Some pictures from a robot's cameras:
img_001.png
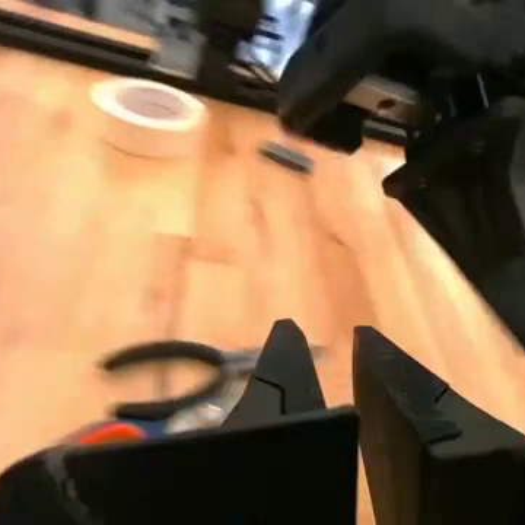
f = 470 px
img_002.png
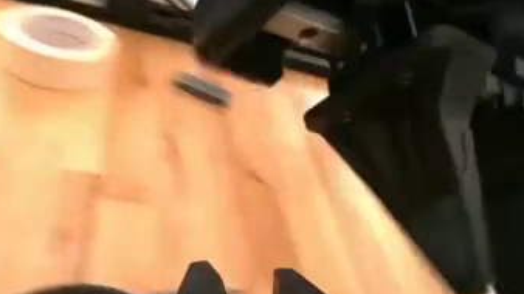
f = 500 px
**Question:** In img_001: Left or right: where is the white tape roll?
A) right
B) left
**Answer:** B)

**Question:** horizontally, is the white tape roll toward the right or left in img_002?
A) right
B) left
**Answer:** B)

